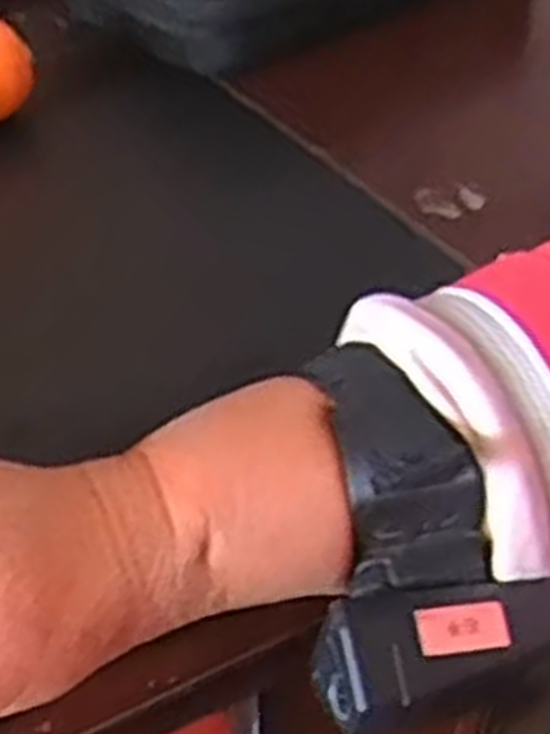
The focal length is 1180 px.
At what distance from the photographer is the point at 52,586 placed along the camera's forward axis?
27.0 cm

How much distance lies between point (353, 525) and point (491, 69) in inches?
25.16

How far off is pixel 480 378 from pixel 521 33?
0.59 metres

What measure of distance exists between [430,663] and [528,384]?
77mm

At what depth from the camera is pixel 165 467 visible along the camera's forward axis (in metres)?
0.30

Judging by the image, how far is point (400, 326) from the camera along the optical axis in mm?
329

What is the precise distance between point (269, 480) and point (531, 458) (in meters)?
0.07

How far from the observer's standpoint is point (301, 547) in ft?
0.99

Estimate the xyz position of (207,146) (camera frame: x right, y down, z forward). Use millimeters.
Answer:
(-38, -119, 666)

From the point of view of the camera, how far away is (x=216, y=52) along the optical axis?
60.0cm

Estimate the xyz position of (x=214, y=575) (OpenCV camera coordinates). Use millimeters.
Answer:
(-15, 54, 298)

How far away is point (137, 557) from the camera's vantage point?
0.937ft

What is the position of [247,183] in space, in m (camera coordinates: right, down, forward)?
(-0.016, -0.100, 0.672)

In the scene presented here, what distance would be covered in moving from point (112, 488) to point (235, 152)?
0.39 meters

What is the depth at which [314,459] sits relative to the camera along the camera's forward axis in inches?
11.97

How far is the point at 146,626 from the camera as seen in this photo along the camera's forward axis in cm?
29.1

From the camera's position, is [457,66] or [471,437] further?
[457,66]

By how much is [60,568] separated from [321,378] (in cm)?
9.3

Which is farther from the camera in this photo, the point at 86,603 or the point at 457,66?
the point at 457,66

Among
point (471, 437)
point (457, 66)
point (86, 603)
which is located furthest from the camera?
point (457, 66)

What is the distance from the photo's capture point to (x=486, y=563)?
31.6 centimetres

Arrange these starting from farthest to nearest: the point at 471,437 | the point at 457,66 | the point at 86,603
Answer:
the point at 457,66, the point at 471,437, the point at 86,603
